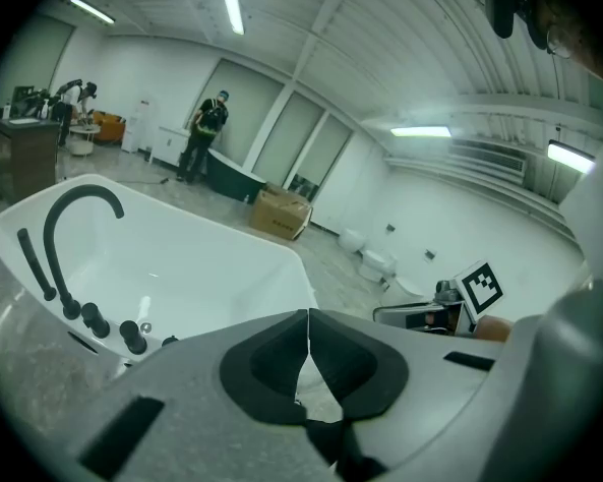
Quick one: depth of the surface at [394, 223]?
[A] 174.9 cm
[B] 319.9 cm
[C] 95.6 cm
[B] 319.9 cm
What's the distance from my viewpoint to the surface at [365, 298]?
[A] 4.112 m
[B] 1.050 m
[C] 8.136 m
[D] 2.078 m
[D] 2.078 m
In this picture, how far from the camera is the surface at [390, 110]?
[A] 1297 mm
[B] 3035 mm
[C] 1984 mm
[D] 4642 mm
[C] 1984 mm
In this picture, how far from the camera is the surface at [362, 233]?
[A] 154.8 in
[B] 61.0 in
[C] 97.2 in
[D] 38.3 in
[A] 154.8 in
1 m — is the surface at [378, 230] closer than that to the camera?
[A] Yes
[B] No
[B] No
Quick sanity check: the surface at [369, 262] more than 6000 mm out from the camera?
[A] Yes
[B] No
[B] No
